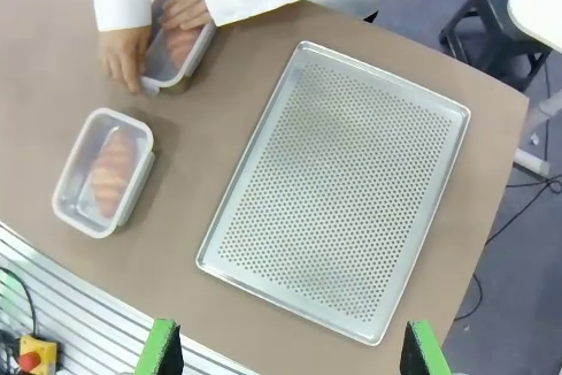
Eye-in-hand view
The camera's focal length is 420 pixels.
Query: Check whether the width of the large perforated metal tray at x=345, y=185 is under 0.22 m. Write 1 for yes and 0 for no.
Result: 0
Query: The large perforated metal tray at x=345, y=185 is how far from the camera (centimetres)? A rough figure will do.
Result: 64 cm
